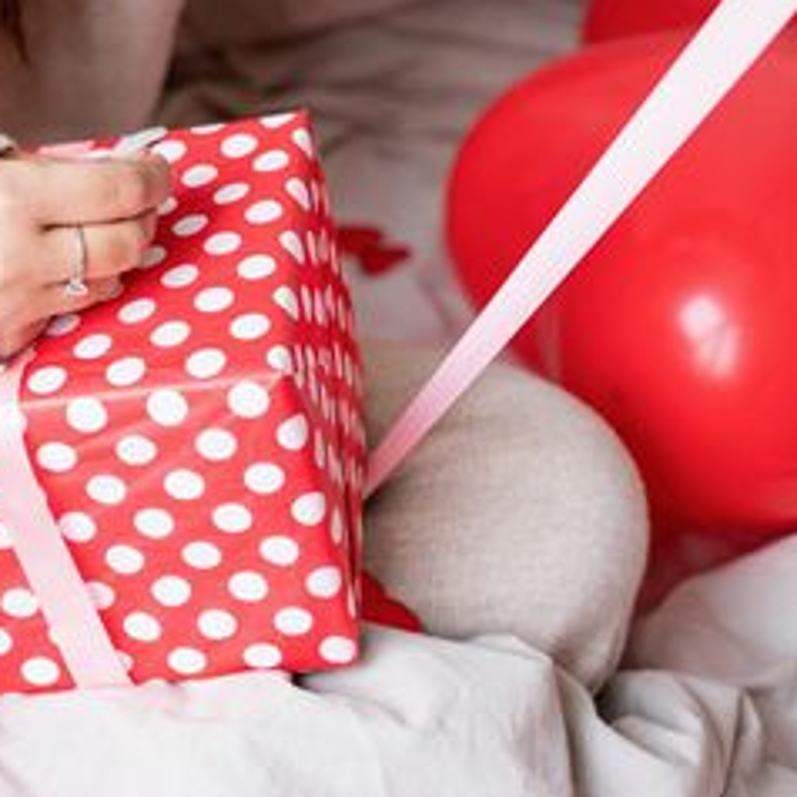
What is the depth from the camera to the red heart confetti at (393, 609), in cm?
75.1
